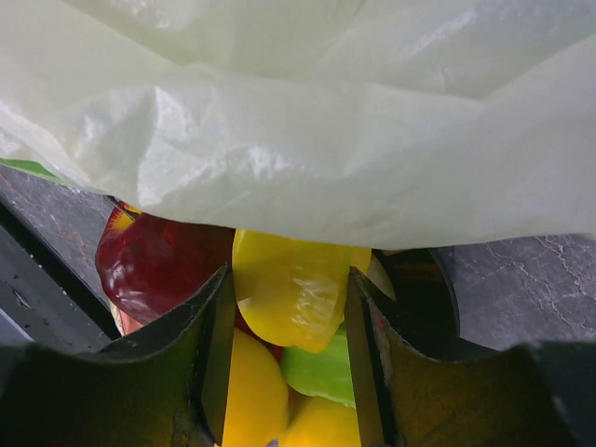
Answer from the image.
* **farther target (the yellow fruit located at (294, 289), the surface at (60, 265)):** surface at (60, 265)
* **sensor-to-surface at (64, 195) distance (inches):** 11.0
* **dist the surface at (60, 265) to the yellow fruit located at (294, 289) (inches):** 11.3
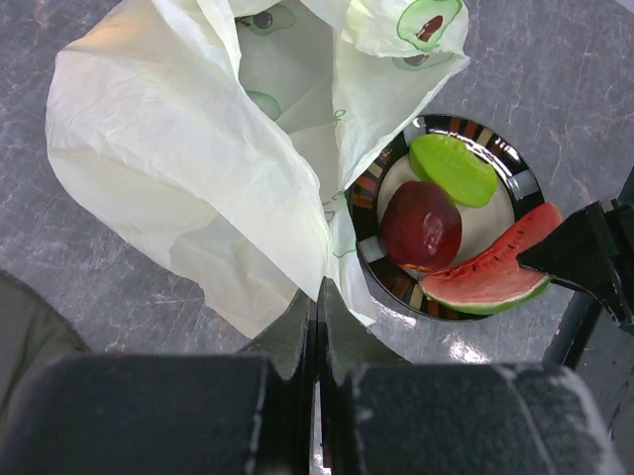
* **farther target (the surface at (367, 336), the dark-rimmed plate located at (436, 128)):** dark-rimmed plate located at (436, 128)
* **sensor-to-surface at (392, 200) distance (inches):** 14.7
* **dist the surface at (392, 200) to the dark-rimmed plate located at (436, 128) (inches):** 4.5
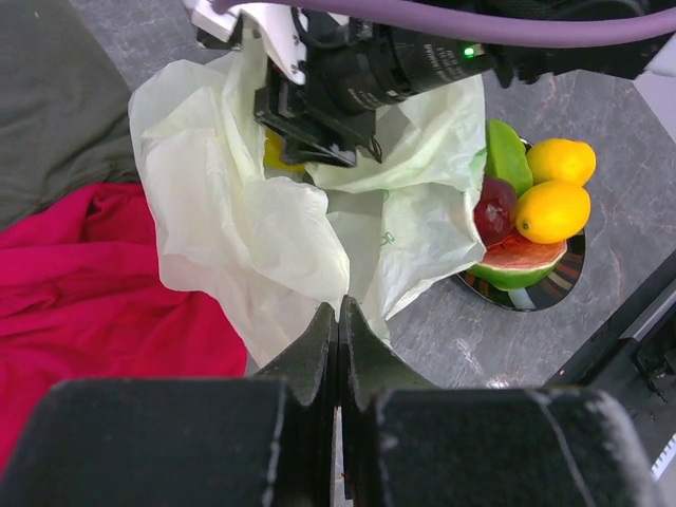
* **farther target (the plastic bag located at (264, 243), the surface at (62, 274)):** surface at (62, 274)
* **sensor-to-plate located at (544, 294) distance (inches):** 18.1
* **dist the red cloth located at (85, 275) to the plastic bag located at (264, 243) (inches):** 7.8
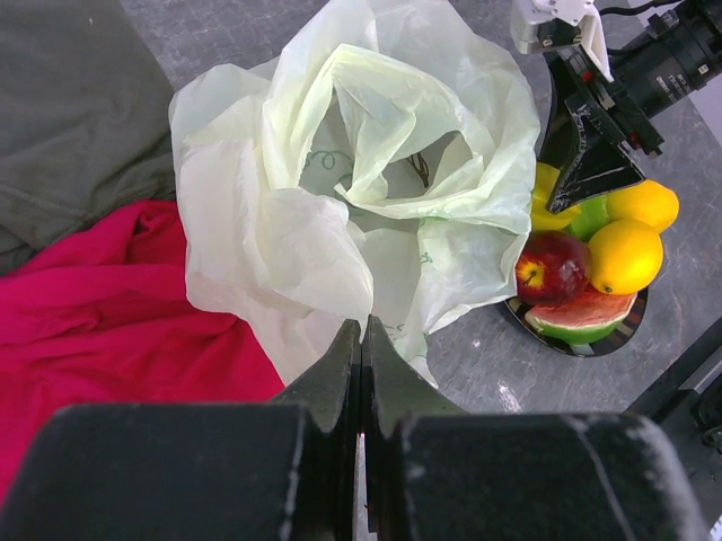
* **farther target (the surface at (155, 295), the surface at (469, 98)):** surface at (469, 98)
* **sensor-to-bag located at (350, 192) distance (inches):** 13.0
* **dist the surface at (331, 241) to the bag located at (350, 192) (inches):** 6.6
